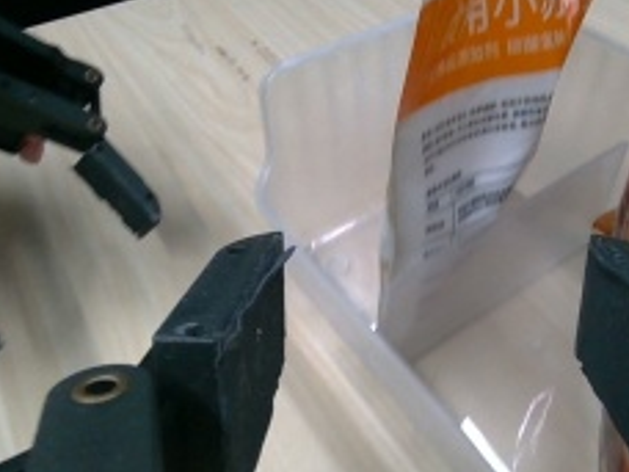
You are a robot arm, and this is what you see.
point (528, 31) further from lens than point (274, 75)
Answer: No.
The pouch at pixel (492, 78) further away than point (150, 67)?
Answer: No.
Is point (409, 213) farther from the camera than point (244, 200), or is it the other way around?
Answer: Point (244, 200).
